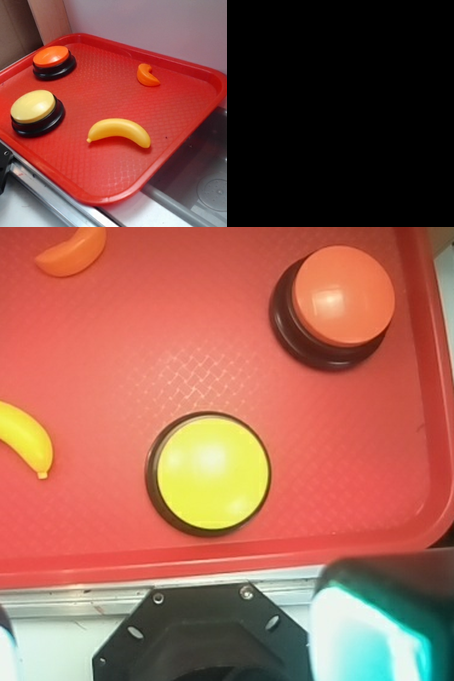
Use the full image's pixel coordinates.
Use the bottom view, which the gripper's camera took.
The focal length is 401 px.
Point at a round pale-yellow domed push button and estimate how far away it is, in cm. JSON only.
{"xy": [208, 469], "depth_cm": 26.1}
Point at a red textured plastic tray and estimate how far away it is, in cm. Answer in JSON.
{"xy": [169, 341], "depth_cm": 29.6}
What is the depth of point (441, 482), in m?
0.289
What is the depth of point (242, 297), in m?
0.299
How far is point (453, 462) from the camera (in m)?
0.284
